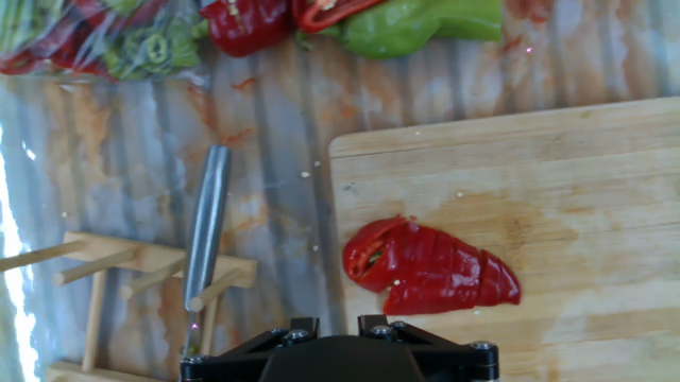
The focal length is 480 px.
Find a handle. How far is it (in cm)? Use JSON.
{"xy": [208, 212], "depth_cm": 36.3}
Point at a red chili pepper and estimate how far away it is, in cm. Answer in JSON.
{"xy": [251, 25], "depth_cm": 35.7}
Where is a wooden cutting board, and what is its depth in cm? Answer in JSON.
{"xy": [548, 185], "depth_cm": 37.0}
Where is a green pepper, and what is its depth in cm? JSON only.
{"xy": [388, 31], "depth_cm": 36.3}
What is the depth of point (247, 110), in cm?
39.9
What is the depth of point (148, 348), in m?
0.41
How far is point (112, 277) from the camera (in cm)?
40.9
